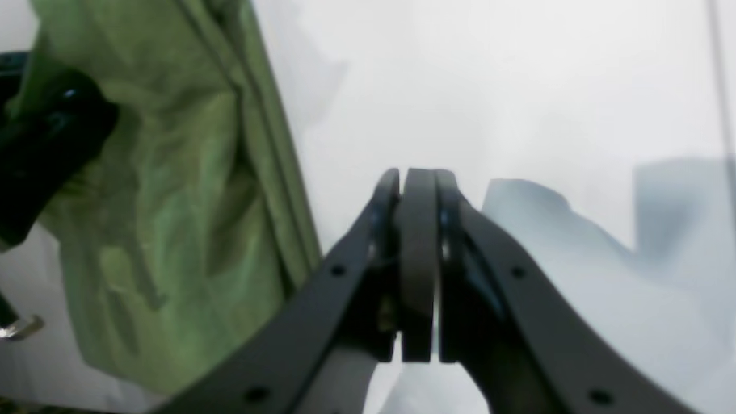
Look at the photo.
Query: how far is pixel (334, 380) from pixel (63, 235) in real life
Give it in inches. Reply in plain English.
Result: The distance of pixel (63, 235) from pixel (334, 380) is about 13.8 inches.
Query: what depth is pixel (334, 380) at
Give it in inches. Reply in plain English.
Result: The distance from the camera to pixel (334, 380) is 2.7 inches.
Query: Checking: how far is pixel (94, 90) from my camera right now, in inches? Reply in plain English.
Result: Measured from the camera, pixel (94, 90) is 9.8 inches away.
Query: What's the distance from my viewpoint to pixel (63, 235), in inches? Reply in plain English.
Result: Pixel (63, 235) sits 13.7 inches from the camera.
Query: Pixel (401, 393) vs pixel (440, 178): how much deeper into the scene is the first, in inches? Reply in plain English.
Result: Behind pixel (440, 178), at a greater camera distance, sits pixel (401, 393), by 4.3 inches.
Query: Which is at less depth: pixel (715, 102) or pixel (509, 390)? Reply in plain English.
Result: Of pixel (509, 390) and pixel (715, 102), the one nearer the lens is pixel (509, 390).
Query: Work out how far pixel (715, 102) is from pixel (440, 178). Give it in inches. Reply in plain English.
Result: The distance from pixel (715, 102) to pixel (440, 178) is 3.3 inches.
